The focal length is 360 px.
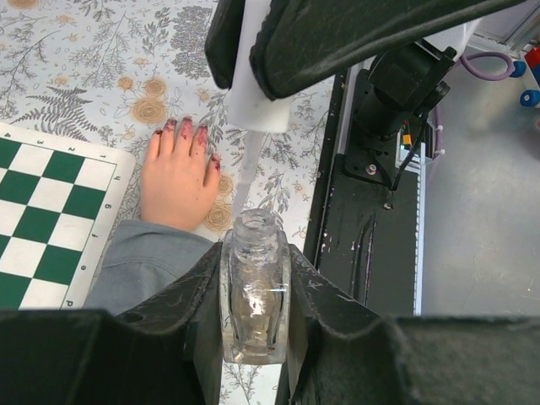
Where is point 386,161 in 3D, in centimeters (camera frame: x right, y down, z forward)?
(15.8, -5.6, 50.0)

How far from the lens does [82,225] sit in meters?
0.388

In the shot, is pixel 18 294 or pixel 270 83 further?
pixel 18 294

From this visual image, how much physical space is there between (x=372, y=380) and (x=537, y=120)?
742mm

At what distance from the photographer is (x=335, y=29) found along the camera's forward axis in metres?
0.083

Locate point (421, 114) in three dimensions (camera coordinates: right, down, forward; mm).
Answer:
(184, -107, 445)

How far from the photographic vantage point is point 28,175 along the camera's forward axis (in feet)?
1.313

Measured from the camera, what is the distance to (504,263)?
0.480 m

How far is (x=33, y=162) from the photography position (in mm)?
408

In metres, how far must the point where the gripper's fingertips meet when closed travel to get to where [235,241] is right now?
0.039

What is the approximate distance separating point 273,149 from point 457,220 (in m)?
0.266

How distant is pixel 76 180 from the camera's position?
16.09 inches

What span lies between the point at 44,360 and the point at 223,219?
0.397m

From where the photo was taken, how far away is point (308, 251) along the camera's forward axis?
16.97 inches

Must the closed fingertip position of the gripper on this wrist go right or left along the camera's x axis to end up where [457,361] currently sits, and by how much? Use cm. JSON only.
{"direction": "right", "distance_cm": 2.2}

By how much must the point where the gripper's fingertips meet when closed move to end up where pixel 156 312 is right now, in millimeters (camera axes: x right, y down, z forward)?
(-18, 3, -72)

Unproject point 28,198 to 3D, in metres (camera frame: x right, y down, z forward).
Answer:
(-0.266, -0.004, 0.388)

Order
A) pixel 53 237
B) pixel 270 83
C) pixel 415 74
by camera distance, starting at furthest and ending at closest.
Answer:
pixel 415 74
pixel 53 237
pixel 270 83

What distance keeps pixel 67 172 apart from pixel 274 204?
0.804 feet

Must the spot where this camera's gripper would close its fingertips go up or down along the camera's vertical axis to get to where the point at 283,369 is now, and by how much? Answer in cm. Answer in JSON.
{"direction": "down", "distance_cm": 15.1}

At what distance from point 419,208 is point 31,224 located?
467mm

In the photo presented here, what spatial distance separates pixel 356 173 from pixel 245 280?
0.399 metres

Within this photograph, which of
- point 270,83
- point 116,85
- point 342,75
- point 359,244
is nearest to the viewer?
point 270,83

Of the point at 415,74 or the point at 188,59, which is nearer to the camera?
the point at 415,74

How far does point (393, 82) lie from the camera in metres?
0.417

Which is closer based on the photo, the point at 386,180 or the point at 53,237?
the point at 53,237

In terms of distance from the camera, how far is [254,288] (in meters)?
0.107
